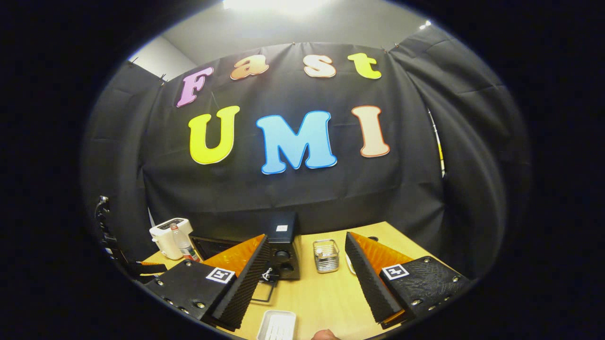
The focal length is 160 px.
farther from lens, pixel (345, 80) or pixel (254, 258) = Pixel (345, 80).
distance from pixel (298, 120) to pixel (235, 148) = 0.33 metres.
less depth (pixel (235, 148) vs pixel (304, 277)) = Pixel (304, 277).
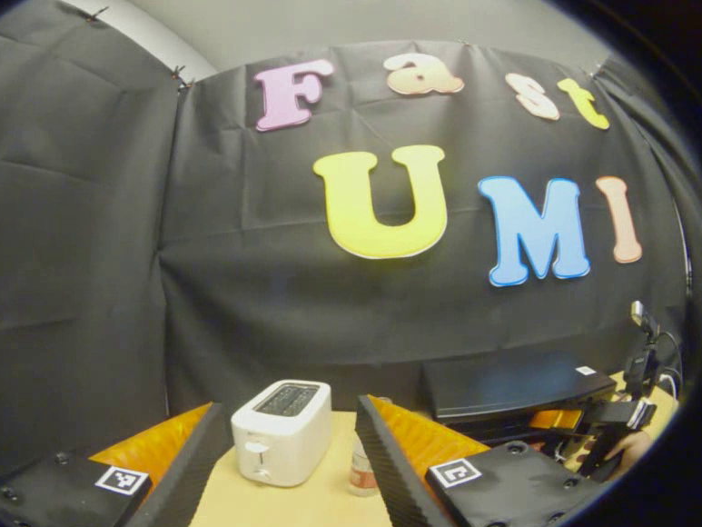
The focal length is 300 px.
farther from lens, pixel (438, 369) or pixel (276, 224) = Pixel (276, 224).
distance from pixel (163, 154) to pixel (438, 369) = 1.14 metres.
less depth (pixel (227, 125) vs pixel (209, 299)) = Pixel (209, 299).
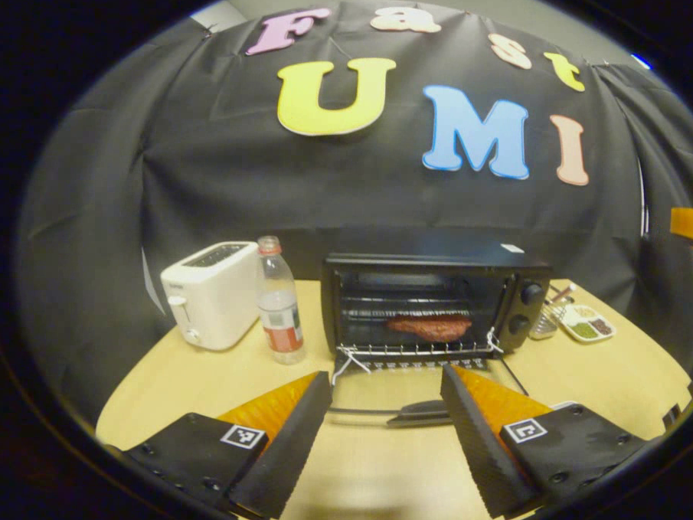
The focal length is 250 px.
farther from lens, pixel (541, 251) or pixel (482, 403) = Pixel (541, 251).
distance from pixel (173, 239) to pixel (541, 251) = 1.26 metres.
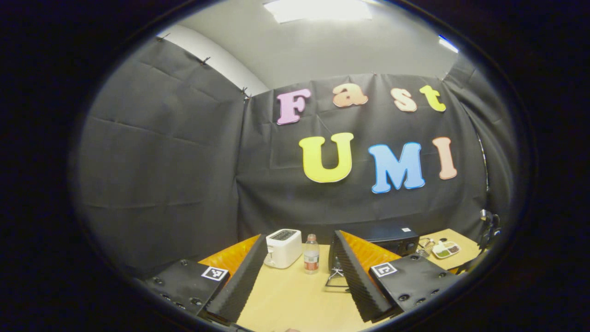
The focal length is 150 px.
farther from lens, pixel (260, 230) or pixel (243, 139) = Pixel (243, 139).
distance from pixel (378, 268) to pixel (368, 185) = 0.82 metres.
